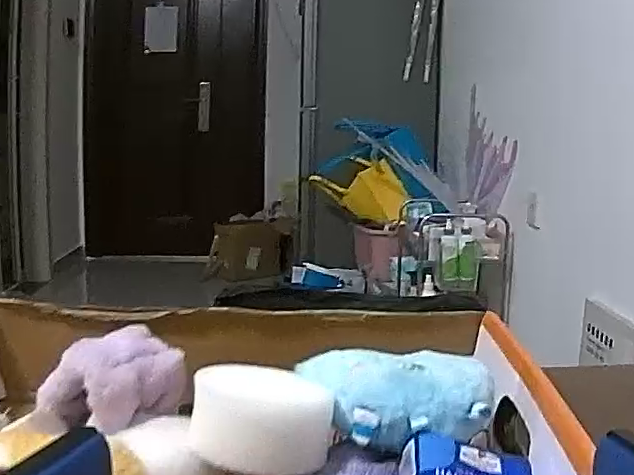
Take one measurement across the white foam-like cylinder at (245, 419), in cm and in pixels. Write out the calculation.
Real span ~ 5.8 cm
Edge pixels: (192, 416), (332, 426)
Apparent span = sqrt((332 - 192)**2 + (426 - 416)**2) = 140 px
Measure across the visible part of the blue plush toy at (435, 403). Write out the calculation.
Real span ~ 6.7 cm
Edge pixels: (335, 400), (492, 405)
Apparent span = sqrt((492 - 335)**2 + (405 - 400)**2) = 157 px
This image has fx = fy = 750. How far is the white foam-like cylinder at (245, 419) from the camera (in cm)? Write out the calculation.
Distance = focal length * real span / apparent span = 750 * 5.8 / 140 = 31.1 cm
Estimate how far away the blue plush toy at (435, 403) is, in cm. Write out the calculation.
Distance = focal length * real span / apparent span = 750 * 6.7 / 157 = 32.0 cm
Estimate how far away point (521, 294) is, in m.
1.920
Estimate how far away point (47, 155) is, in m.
3.877
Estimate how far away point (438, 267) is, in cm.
193.9
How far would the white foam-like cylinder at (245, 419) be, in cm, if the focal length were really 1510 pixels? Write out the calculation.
Distance = focal length * real span / apparent span = 1510 * 5.8 / 140 = 62.6 cm
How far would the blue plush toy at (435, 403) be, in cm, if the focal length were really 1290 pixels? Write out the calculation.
Distance = focal length * real span / apparent span = 1290 * 6.7 / 157 = 55.1 cm
